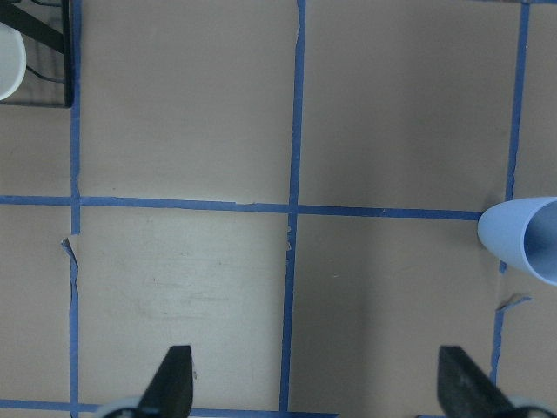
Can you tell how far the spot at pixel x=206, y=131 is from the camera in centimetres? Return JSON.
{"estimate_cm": 44.1}

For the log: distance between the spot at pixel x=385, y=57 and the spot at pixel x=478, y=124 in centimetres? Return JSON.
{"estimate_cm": 12.7}

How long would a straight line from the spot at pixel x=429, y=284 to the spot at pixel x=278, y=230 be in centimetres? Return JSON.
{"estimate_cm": 18.2}

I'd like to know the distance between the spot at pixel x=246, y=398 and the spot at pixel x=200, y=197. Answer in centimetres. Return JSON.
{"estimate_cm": 23.6}

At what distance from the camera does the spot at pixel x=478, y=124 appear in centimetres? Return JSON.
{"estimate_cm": 44.3}

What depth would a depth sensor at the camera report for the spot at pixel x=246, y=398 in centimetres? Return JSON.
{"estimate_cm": 46.3}

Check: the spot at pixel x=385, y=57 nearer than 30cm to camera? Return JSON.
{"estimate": false}

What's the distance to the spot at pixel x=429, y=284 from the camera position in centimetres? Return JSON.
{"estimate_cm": 45.6}

